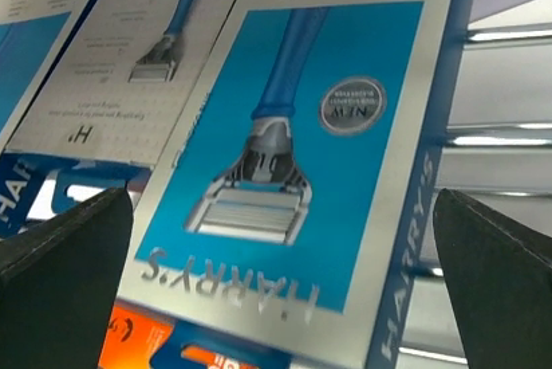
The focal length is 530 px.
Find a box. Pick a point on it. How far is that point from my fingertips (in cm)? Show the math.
Where the fingertips would meet: at (272, 192), depth ≈ 14.9 cm
Box: at (278, 238), depth ≈ 19.1 cm
Ahead = object depth − fingertip depth = 19.1 − 14.9 = 4.2 cm
Right of the fingertips ≈ 0.1 cm
Down from the fingertips ≈ 2.2 cm
Total distance = √(ahead² + right² + down²) = √(4.2² + 0.1² + 2.2²) = 4.7 cm
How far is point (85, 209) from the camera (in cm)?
12.2
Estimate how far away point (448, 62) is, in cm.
22.3
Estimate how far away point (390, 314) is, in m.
0.174
